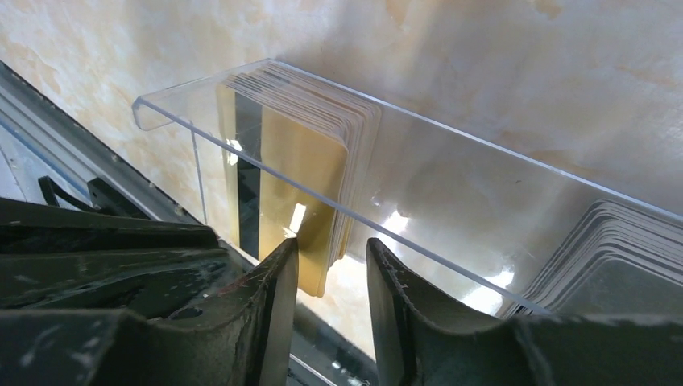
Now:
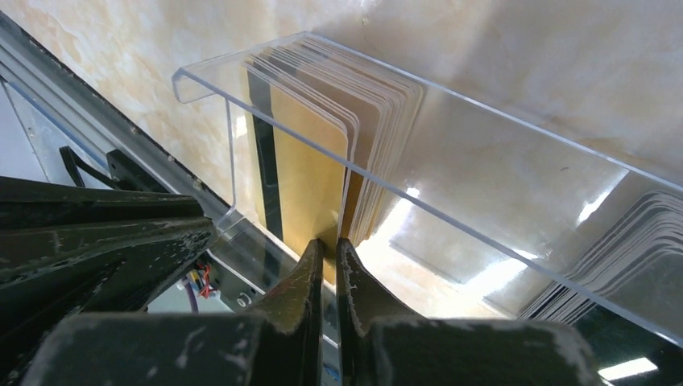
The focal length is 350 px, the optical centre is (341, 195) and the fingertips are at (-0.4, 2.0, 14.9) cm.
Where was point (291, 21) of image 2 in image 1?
[255, 49]
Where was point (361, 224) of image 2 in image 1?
[334, 244]
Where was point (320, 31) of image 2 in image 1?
[282, 58]
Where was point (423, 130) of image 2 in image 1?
[384, 149]
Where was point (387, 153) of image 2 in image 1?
[350, 173]
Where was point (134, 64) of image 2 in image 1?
[112, 94]
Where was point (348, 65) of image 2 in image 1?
[308, 89]
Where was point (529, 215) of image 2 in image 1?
[491, 230]
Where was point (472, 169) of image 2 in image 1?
[433, 185]
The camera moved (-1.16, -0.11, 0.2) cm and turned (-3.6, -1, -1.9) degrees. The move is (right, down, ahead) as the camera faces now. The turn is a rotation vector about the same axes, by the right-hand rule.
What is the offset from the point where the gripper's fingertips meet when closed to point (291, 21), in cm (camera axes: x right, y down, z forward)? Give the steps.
Same point in image 1: (255, 49)
Lens distortion: small
Corrected for the turn = (255, 49) rotated by (3.6, 1, 1.9) degrees = (264, 20)
Disparity in x = 264 - 291 = -27 px
Pixels from centre = 264 - 341 = -77 px
Depth = (focal length * move right - pixels from centre * move ahead) / disparity = (350 * (-1.16) - (-77) * 0.2) / (-27) = (-406 - (-15.4)) / (-27) = -390.6 / (-27) = 14.5 cm
Right of the camera = (x - centre x) * depth / focal length = (291 - 341) * 14.5 / 350 = -2.1 cm
Down from the camera = (y - centre y) * depth / focal length = (21 - 195) * 14.5 / 350 = -7.2 cm
From the fingertips = (right, down, depth) - fingertips = (-2.1, -7.2, 14.5) - (-0.4, 2.0, 14.9) = (-1.7, -9.2, -0.4) cm
Would the fingertips close on that exact spot? no
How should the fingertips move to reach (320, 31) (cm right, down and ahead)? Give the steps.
Same point in image 1: (282, 58)
Lens distortion: small
Corrected for the turn = (282, 58) rotated by (3.6, 1, 1.9) degrees = (292, 31)
Disparity in x = 292 - 320 = -28 px
Pixels from centre = 292 - 341 = -49 px
Depth = (focal length * move right - pixels from centre * move ahead) / disparity = (350 * (-1.16) - (-49) * 0.2) / (-28) = (-406 - (-9.8)) / (-28) = -396.2 / (-28) = 14.2 cm
Right of the camera = (x - centre x) * depth / focal length = (320 - 341) * 14.2 / 350 = -0.9 cm
Down from the camera = (y - centre y) * depth / focal length = (31 - 195) * 14.2 / 350 = -6.7 cm
From the fingertips = (right, down, depth) - fingertips = (-0.9, -6.7, 14.2) - (-0.4, 2.0, 14.9) = (-0.5, -8.7, -0.7) cm
Would the fingertips close on that exact spot? no
